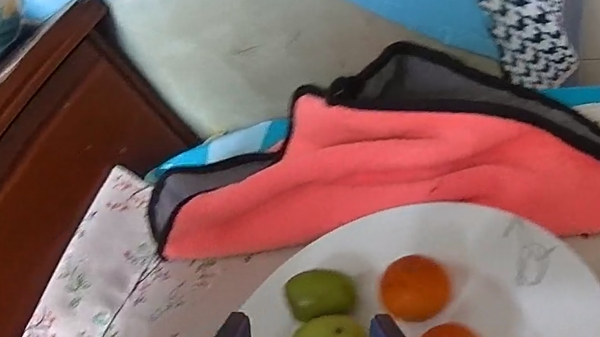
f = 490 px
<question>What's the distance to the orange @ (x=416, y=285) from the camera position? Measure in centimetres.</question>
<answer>20.4</answer>
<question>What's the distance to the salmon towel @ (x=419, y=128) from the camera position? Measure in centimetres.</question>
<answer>25.5</answer>
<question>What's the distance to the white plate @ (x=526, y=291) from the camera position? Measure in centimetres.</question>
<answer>18.9</answer>
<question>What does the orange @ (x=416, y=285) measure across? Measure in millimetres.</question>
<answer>31</answer>
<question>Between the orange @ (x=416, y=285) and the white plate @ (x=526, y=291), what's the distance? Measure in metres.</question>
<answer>0.048</answer>
